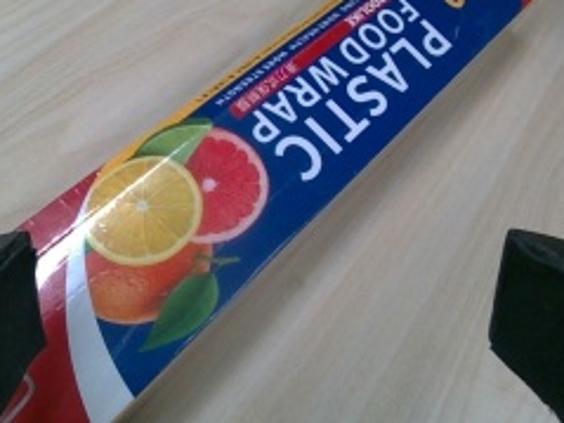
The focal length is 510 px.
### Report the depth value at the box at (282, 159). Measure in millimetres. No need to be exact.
Approximately 146 millimeters.

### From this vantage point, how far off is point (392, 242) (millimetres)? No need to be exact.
Around 214 millimeters.

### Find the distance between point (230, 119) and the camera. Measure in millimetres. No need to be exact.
Depth: 145 millimeters.

